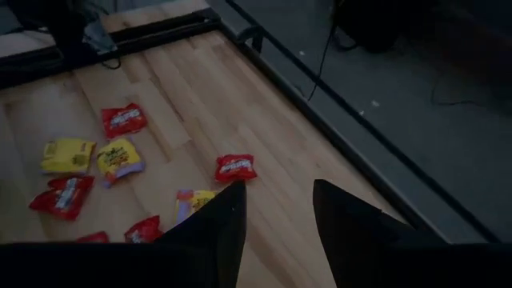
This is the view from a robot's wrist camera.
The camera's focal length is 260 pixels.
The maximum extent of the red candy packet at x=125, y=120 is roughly 7.8cm.
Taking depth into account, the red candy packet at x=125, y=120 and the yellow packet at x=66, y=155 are 11.7cm apart.
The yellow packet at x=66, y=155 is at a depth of 45.3cm.
